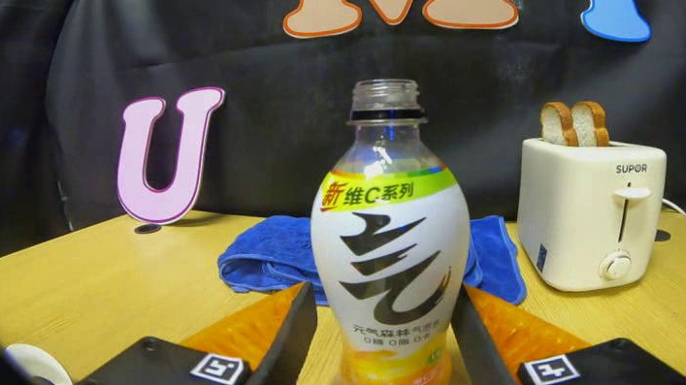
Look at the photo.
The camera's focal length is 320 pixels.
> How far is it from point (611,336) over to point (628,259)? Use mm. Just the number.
90
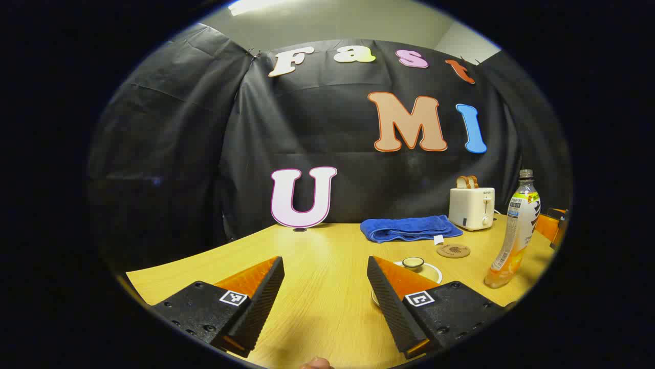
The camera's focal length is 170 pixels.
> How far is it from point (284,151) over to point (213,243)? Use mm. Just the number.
595
